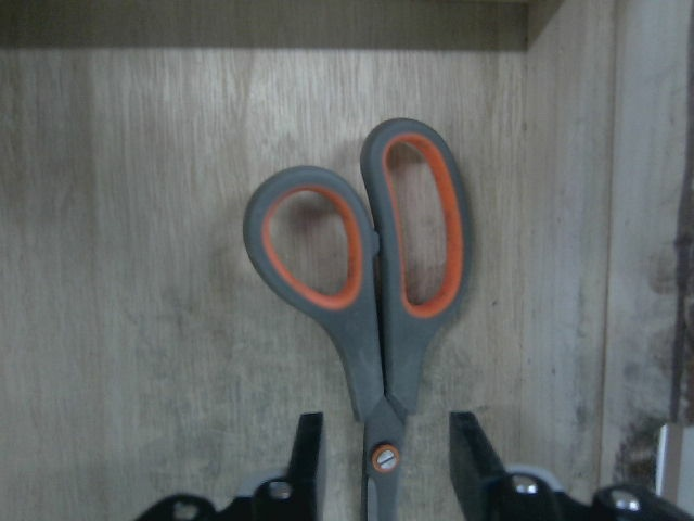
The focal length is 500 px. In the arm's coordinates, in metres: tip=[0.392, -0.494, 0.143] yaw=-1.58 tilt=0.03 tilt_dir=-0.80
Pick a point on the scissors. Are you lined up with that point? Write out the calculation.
Scissors: at (382, 331)
Spot straight below the gripper: (380, 414)
Error right in the picture: about 0.002 m
Error up in the picture: about 0.030 m
Picture right, in the arm's axes = (cos(yaw), sin(yaw)) = (cos(-1.58), sin(-1.58)) = (-0.009, -1.000)
Picture up, in the arm's axes = (-sin(yaw), cos(yaw)) = (1.000, -0.009)
Move = error right * picture right + error up * picture up = 0.002 * (-0.009, -1.000) + 0.030 * (1.000, -0.009) = (0.030, -0.002) m
Target = tip + move = (0.392, -0.494) + (0.030, -0.002) = (0.422, -0.496) m
Distance to move = sqrt(0.030^2 + (-0.002)^2) = 0.030 m
Lined up (within 0.02 m)? 0.030 >= 0.02, so no
